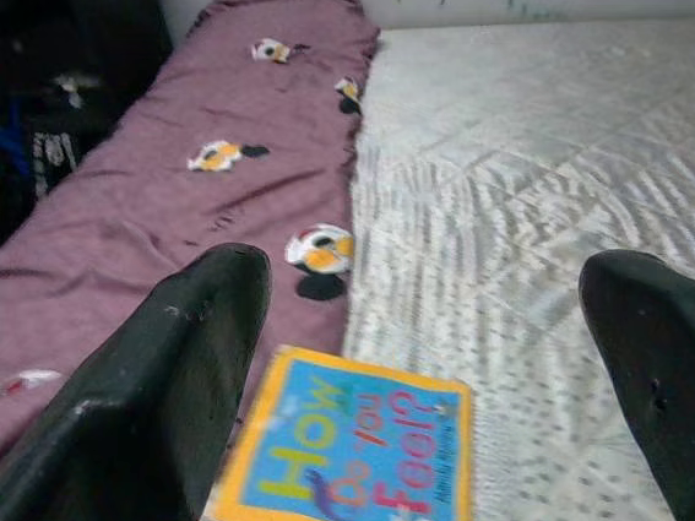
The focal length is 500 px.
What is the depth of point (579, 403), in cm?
44.4
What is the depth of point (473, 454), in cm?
41.4
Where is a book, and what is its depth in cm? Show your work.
Position in the image: (349, 462)
Edge pixels: (238, 441), (471, 441)
Size in pixels = 471 − 238 = 233 px
Physical size ≈ 18.9 cm
Depth = focal length × physical size / size in pixels = 500 × 18.9 / 233 = 40.6 cm
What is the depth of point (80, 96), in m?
1.148
